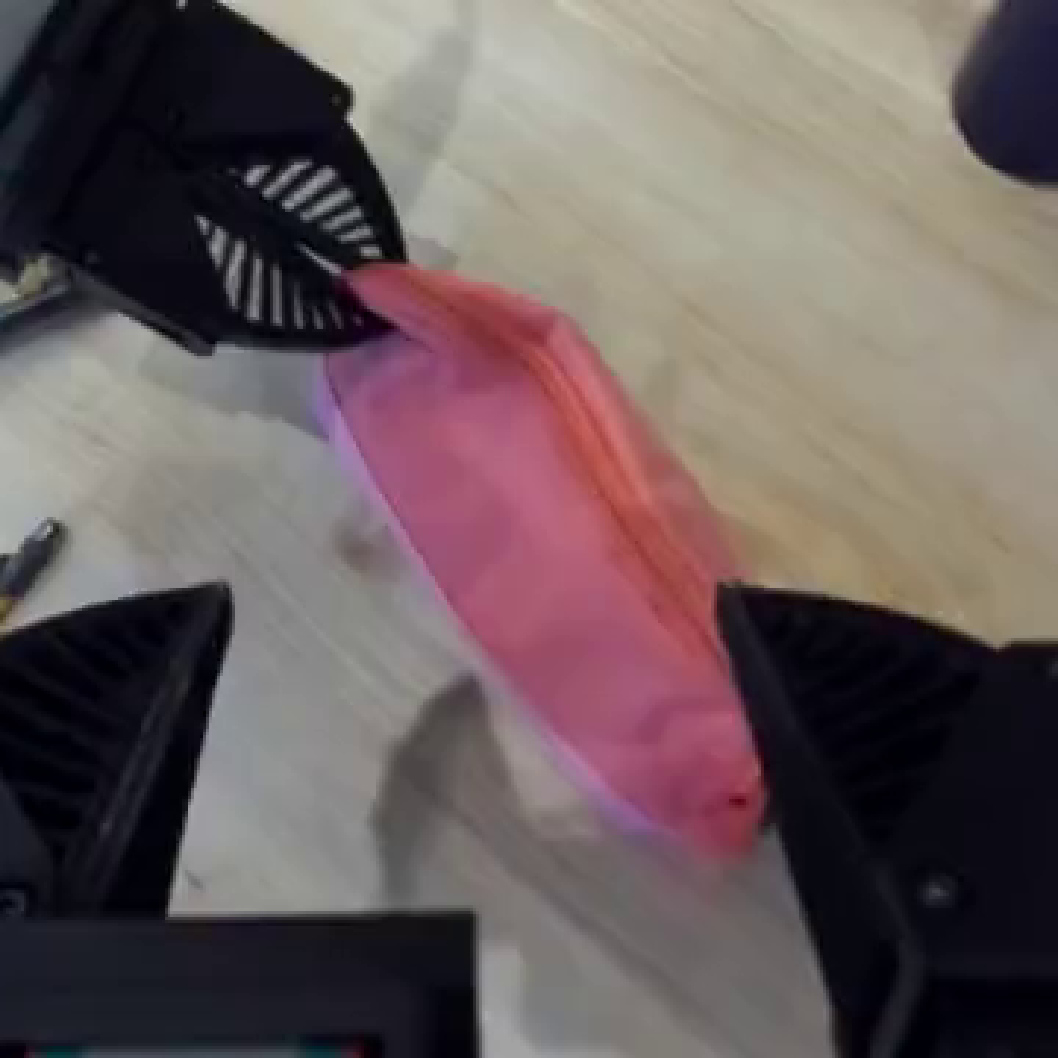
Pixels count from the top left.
[request] How far away from the viewer does the bag @ (548, 512) sit? Roughly is fine. Don't use digits.
[reply] thirteen inches
[request] Would a 2 inches slot accommodate the bag @ (548, 512) widthwise?
[reply] no
[request] how big is the bag @ (548, 512) lengthwise
Roughly is fine. Don't use digits.
[reply] eight inches
